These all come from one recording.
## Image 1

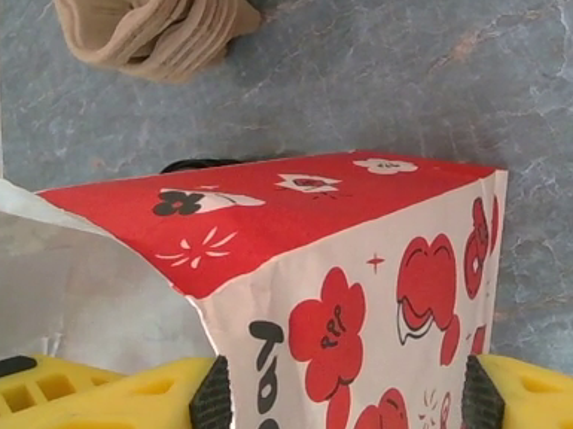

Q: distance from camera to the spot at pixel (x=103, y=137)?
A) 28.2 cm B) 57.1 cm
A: B
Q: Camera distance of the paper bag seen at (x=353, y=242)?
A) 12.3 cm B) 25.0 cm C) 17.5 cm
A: C
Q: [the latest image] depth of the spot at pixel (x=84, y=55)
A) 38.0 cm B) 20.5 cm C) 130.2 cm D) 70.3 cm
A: A
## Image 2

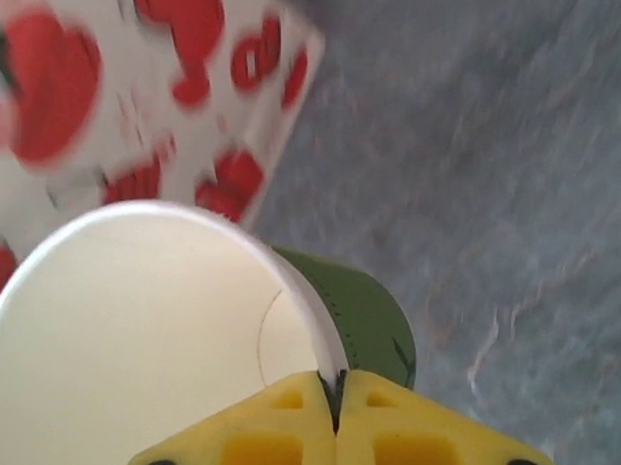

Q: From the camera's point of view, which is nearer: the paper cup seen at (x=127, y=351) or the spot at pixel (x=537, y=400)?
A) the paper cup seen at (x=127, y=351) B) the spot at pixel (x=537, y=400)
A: A
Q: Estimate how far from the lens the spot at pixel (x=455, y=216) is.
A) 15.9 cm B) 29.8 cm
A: B
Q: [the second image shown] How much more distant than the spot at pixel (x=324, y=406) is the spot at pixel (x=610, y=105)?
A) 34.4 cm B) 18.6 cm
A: B
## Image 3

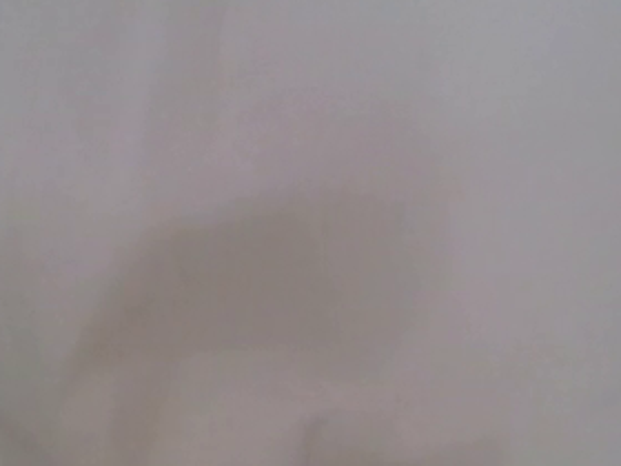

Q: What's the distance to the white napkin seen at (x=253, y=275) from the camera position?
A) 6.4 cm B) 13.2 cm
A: B
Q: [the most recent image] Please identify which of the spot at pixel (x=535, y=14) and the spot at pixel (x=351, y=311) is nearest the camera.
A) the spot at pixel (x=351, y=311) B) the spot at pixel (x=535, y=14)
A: A
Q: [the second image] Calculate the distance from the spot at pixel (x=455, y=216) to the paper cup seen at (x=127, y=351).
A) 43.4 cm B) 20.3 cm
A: B
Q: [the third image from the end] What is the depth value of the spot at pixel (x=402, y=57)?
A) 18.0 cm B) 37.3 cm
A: B
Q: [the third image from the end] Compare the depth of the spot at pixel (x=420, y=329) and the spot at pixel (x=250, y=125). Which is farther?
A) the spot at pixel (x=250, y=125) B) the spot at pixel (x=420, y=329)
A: A
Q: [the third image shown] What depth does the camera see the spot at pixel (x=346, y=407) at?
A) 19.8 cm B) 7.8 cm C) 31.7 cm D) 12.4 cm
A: D
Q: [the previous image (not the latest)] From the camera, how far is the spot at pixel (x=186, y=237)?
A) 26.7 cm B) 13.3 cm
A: B
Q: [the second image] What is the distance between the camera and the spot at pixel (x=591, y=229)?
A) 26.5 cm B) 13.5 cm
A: A
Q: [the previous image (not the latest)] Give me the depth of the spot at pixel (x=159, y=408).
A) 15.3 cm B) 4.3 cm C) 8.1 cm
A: A
